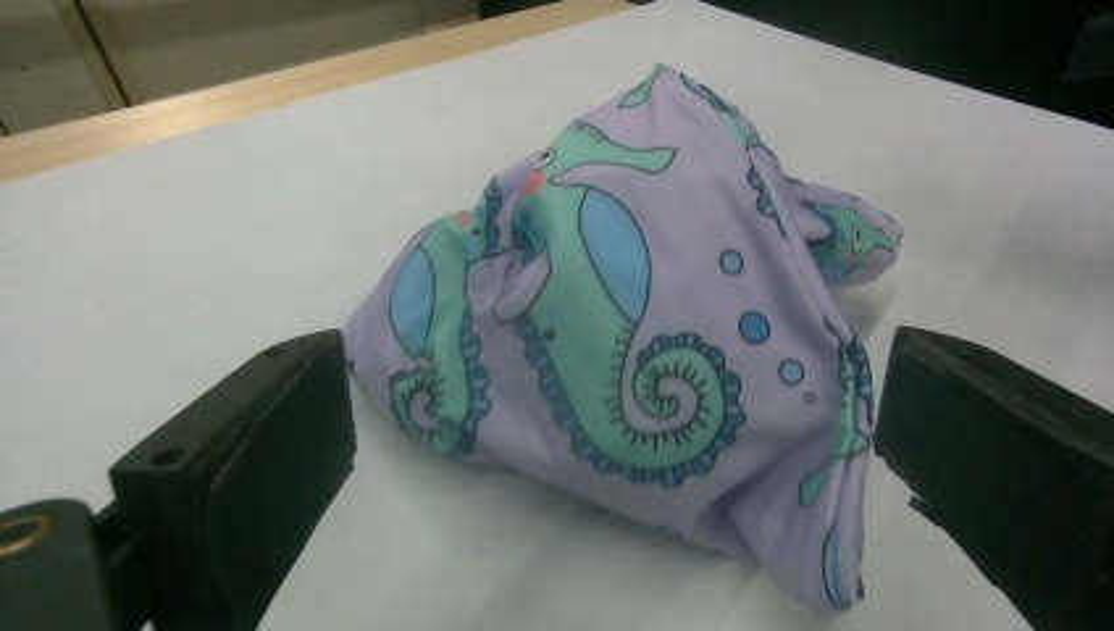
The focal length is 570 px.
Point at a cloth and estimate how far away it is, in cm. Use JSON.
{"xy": [631, 356], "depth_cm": 13.8}
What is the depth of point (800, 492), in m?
0.138
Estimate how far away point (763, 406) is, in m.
0.135
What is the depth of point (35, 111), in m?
1.104
